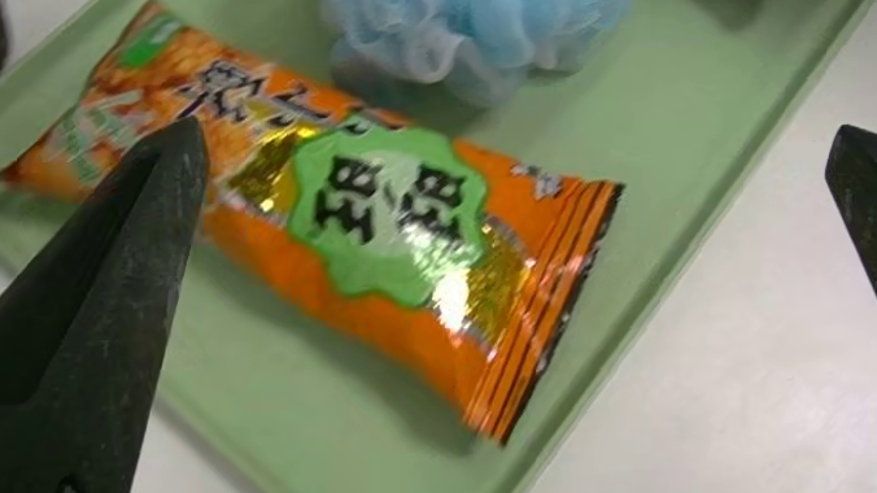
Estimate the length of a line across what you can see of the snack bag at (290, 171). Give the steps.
Actual span: about 19.9 cm
Opposite edges: (95, 69), (567, 317)
Span in the image = sqrt((567 - 95)^2 + (317 - 69)^2) = 533 px
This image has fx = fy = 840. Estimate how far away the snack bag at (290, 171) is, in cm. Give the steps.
Depth = focal length * actual span / span in the image = 840 * 19.9 / 533 = 31.4 cm
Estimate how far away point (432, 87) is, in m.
0.37
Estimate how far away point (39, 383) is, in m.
0.08
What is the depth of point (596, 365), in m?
0.32
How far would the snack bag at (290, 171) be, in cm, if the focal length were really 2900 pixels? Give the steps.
Depth = focal length * actual span / span in the image = 2900 * 19.9 / 533 = 108.3 cm
